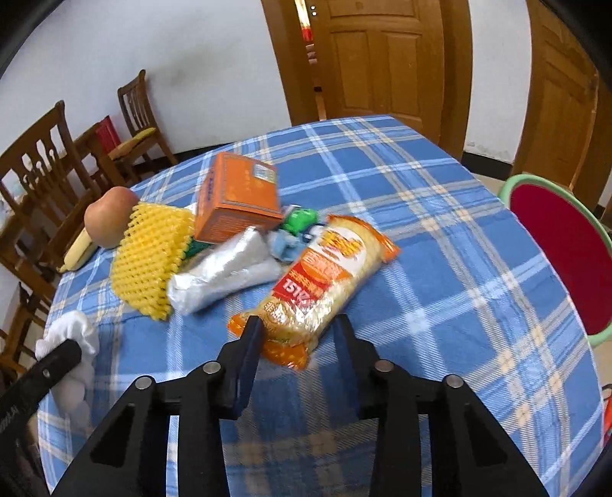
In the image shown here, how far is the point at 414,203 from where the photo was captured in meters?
0.176

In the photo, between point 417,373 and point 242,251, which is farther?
point 242,251

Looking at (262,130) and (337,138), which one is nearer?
(337,138)

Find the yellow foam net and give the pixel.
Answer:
(153, 260)

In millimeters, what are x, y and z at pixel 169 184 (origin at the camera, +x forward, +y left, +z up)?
(279, 181, 106)

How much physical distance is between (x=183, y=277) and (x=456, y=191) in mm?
233

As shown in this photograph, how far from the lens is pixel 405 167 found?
0.212m

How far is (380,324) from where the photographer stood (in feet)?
0.402

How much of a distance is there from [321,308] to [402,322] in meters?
0.048

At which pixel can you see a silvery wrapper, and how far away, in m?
[226,273], 0.133 m

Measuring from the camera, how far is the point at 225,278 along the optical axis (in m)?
0.134

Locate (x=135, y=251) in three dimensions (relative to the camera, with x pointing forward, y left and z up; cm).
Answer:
(15.0, 12.7, 0.8)

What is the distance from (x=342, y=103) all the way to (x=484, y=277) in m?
1.573

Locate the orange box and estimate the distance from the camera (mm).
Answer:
(239, 195), 126 mm

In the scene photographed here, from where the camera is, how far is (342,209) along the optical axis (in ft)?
0.605

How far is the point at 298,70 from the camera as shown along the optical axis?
0.942 meters

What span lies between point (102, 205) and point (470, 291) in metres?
0.331

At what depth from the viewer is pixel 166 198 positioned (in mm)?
256

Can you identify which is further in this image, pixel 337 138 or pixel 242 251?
pixel 337 138

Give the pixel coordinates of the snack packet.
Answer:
(325, 275)

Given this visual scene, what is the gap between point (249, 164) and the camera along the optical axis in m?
0.140
